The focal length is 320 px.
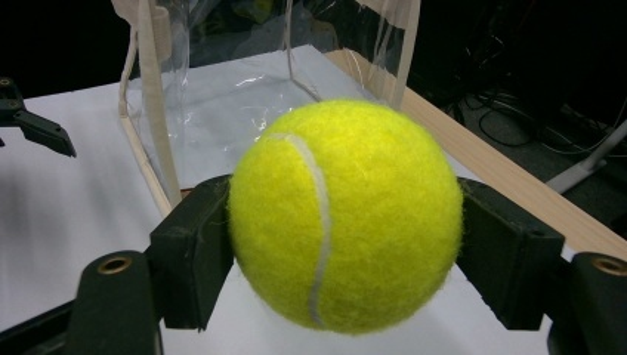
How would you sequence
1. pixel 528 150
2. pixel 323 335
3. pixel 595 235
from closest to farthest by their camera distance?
pixel 323 335, pixel 595 235, pixel 528 150

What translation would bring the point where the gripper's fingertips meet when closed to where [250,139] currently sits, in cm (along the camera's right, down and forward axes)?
(-8.3, -5.4, 27.3)

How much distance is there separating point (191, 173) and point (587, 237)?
1.445 ft

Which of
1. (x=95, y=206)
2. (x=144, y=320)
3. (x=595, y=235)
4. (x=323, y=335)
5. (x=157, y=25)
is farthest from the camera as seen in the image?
(x=595, y=235)

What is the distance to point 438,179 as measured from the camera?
0.064m

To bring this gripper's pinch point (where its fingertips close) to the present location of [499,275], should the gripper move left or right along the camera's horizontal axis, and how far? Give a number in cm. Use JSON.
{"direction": "right", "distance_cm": 3.4}

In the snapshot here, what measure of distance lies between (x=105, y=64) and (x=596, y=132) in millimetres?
2145

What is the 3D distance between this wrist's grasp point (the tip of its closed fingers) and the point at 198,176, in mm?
260

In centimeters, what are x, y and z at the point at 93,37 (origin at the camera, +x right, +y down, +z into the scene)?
(-71.5, -46.0, 104.2)

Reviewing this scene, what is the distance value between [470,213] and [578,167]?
1.723 meters

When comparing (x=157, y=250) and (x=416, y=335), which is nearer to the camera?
(x=157, y=250)

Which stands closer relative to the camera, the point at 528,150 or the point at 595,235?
the point at 595,235

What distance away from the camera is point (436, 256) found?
6.3 cm

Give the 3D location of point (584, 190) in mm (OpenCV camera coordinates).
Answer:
(1150, 51, 1342)

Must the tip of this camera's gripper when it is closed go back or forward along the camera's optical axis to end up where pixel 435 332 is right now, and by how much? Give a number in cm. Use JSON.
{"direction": "forward", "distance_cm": 13.8}

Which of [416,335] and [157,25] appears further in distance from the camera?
[416,335]

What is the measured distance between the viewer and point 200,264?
0.221 feet

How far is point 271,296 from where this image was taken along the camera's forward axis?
68mm

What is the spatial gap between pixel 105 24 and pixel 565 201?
1288mm

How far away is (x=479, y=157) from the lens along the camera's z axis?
434mm

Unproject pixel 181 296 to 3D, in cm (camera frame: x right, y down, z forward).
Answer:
(-2.7, 2.5, 6.6)

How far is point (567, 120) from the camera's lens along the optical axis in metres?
1.645

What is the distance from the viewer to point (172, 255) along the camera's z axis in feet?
0.211

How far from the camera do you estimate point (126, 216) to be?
0.972ft

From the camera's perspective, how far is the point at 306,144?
0.061m

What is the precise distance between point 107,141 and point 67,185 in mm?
68

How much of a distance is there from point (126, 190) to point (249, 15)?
0.844ft
